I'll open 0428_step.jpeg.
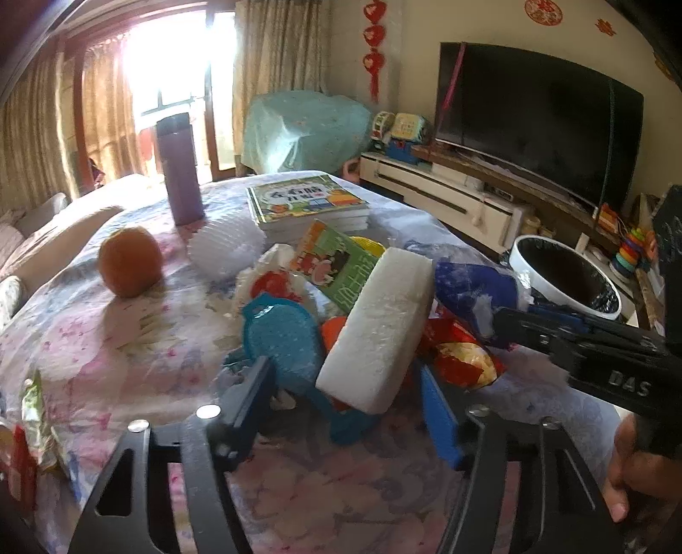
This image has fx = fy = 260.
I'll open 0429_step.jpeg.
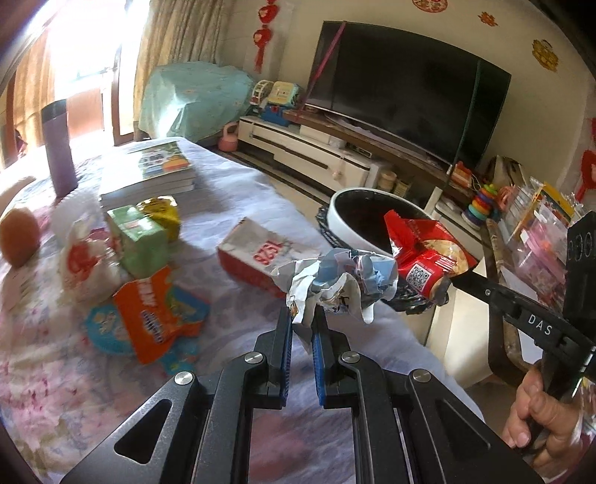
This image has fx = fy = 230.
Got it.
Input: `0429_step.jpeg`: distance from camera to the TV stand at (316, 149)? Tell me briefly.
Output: Roughly 124.5 cm.
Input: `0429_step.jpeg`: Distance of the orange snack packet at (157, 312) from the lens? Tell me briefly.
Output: Close to 13.3 cm.
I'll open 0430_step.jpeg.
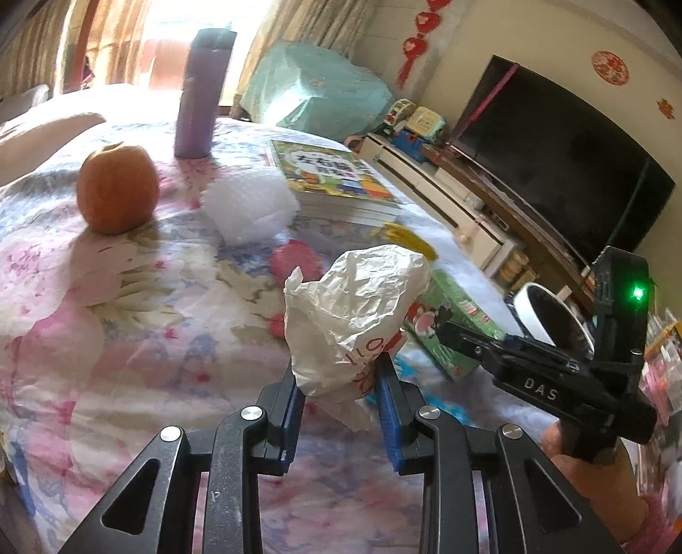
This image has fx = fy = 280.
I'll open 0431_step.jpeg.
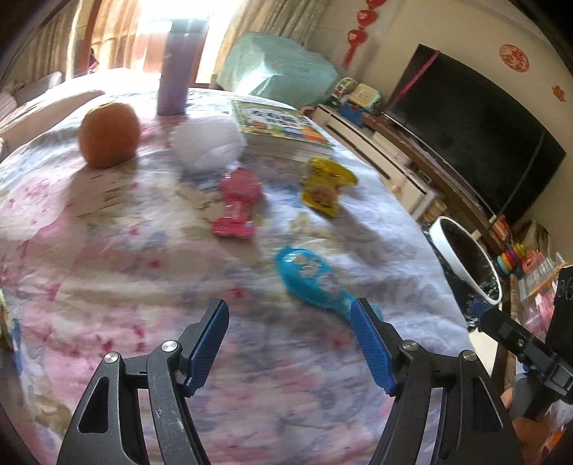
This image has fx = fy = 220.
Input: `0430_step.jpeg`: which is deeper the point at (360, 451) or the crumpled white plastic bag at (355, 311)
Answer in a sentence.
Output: The point at (360, 451), it's more distant.
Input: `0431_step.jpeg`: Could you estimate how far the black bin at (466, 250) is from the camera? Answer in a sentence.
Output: The camera is 36.0 cm from the black bin at (466, 250).
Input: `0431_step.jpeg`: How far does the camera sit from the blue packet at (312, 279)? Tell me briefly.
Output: 16.5 cm or so.
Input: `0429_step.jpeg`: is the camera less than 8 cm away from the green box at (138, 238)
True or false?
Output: False
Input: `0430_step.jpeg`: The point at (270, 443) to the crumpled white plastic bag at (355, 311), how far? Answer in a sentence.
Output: It comes to 5.7 cm.
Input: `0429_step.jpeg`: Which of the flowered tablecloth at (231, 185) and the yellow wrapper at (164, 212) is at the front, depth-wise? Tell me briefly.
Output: The yellow wrapper, by the look of it.
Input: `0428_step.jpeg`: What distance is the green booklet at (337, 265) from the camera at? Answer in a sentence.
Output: The green booklet at (337, 265) sits about 19.3 cm away.
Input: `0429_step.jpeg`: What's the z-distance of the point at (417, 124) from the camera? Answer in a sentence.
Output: Its depth is about 98.8 cm.
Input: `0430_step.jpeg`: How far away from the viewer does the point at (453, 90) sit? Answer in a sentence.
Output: The camera is 142.2 cm from the point at (453, 90).
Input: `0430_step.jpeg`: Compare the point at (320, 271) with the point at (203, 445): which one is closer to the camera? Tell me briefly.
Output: the point at (203, 445)
